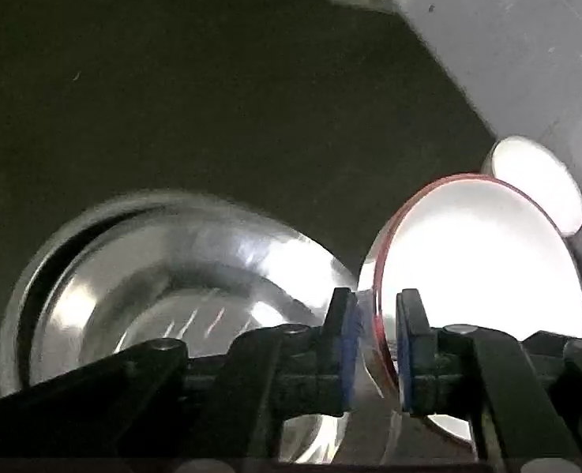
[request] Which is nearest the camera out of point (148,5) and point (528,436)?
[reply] Point (528,436)
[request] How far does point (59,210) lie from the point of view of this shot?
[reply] 29.2 cm
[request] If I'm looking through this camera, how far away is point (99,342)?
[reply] 25.2 cm
